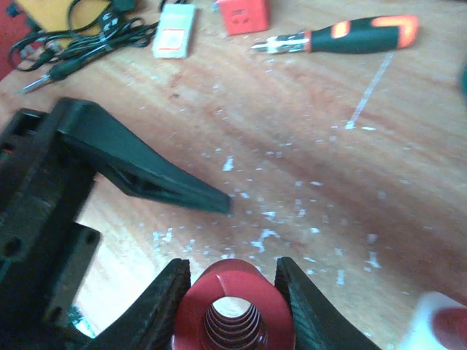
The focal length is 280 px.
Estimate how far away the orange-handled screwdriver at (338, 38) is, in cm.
31.9
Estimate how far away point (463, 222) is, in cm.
24.8
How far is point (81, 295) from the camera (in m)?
0.310
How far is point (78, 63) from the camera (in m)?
0.464
